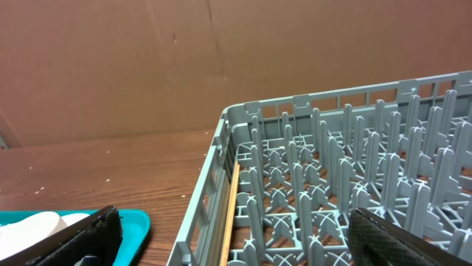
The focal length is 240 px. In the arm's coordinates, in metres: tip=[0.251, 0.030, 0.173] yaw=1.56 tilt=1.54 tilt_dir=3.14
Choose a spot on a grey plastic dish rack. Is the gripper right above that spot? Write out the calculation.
Grey plastic dish rack: at (332, 148)
Where the gripper would land: below the image
Offset right in the image ≈ 0.123 m
Offset up in the image ≈ 0.237 m
Image right, in the arm's axes = (cos(yaw), sin(yaw)) = (cos(1.56), sin(1.56)) = (0.011, 1.000)
Image up, in the arm's axes = (-sin(yaw), cos(yaw)) = (-1.000, 0.011)
Move = offset right · image right + offset up · image up = 0.123 · (0.011, 1.000) + 0.237 · (-1.000, 0.011) = (-0.236, 0.126) m
New position = tip + move = (0.251, 0.030) + (-0.236, 0.126) = (0.015, 0.156) m
Distance to move = √((-0.236)² + 0.126²) = 0.268 m
Lined up (within 0.02 m)? 0.268 ≥ 0.02, so no
